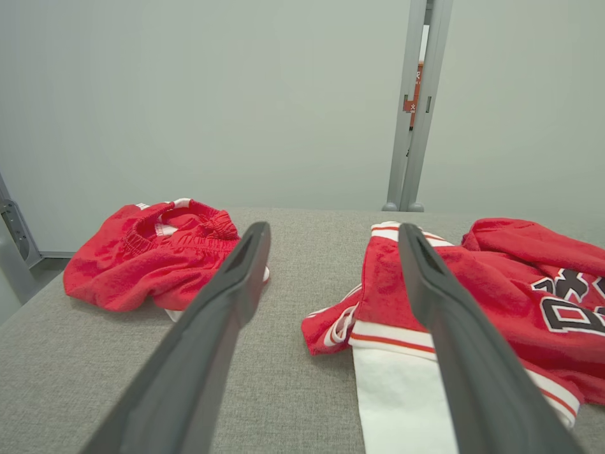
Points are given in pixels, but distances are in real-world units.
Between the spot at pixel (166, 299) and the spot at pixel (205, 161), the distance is 21.3 inches.
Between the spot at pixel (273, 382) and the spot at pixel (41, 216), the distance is 36.0 inches.
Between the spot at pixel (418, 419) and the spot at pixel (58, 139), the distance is 35.4 inches.
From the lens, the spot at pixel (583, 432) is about 7.2 inches away.
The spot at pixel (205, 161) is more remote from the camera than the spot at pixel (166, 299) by 19.0 inches.
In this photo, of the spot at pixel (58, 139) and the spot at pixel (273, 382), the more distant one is the spot at pixel (58, 139).
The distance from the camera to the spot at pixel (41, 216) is 33.0 inches.
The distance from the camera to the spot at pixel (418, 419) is 7.6 inches.
